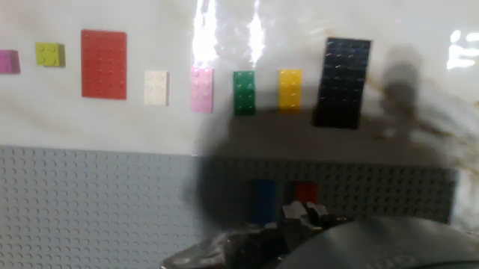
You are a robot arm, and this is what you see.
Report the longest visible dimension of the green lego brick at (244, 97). 3.7 cm.
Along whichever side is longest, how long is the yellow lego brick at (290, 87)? 3.7 cm.
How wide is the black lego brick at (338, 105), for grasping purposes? 3.7 cm.
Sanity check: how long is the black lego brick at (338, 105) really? 7.5 cm.
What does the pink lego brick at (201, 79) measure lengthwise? 3.6 cm.
